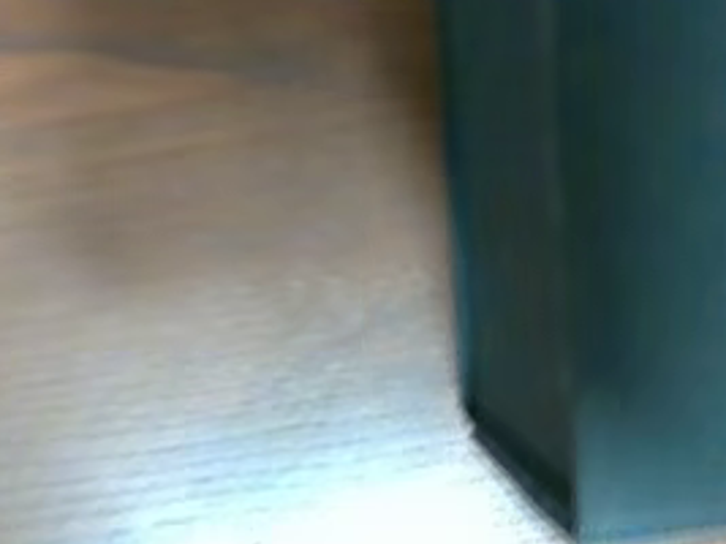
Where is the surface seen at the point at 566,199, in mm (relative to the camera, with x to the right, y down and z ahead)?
(28, -10, 123)

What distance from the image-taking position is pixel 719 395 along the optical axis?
0.127 m

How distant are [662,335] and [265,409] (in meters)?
0.106

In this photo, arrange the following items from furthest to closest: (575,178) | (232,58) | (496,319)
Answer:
(232,58), (496,319), (575,178)

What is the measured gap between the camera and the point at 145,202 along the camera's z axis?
0.201 meters

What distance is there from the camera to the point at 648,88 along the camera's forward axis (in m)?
0.123

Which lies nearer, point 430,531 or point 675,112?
point 675,112

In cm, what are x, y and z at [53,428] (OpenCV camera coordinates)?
(-7.1, 3.6, 20.2)

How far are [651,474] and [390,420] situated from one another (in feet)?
0.293

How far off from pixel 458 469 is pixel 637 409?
9.1 centimetres

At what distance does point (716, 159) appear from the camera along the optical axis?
125 mm

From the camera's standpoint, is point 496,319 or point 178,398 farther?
point 178,398

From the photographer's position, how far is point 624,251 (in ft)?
0.408

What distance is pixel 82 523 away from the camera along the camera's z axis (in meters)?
0.203

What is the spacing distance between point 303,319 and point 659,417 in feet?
0.321

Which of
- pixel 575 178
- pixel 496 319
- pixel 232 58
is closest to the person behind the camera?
pixel 575 178

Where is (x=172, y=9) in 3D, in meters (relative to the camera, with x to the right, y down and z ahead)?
(-0.042, -0.058, 0.200)

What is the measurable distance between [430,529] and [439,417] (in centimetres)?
2.7

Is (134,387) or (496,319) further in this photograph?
(134,387)

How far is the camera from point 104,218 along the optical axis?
0.200 metres

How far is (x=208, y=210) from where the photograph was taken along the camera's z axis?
0.664ft

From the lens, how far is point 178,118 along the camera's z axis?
201 mm

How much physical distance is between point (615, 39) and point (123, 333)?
0.128 metres
